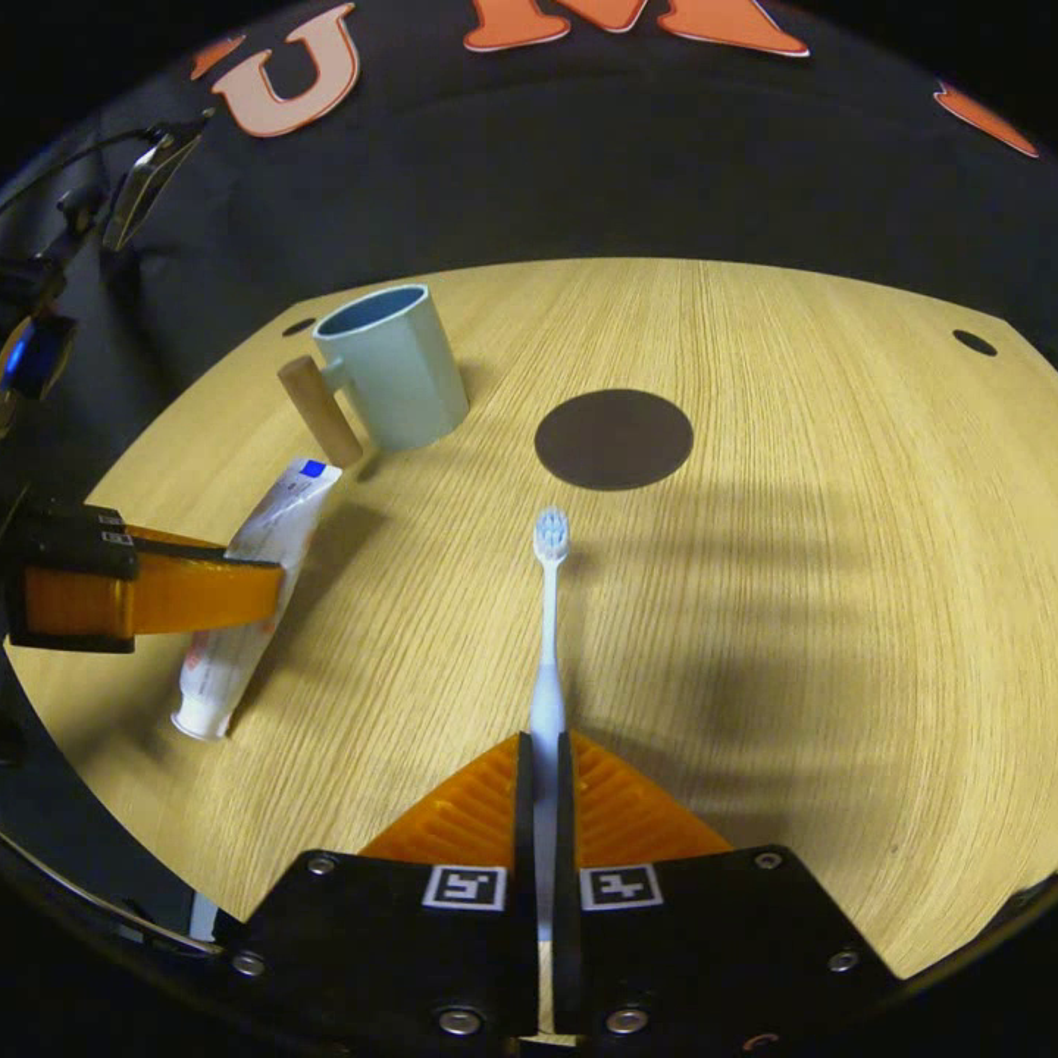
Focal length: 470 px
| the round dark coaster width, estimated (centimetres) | 10 |
